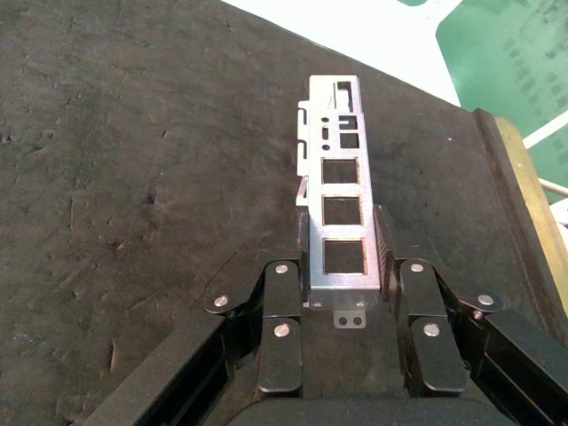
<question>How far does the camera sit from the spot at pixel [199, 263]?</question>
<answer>17.7cm.</answer>
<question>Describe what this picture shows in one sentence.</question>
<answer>A black two-fingered gripper is positioned around a silver metal bracket with rectangular cutouts on a dark, worn surface, with a green floor visible in the upper right corner.</answer>
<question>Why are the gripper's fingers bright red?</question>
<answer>The gripper's fingers aren't red; they are black with silver screws.</answer>
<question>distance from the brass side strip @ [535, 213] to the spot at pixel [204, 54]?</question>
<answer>29.4cm.</answer>
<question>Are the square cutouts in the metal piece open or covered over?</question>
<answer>Open</answer>
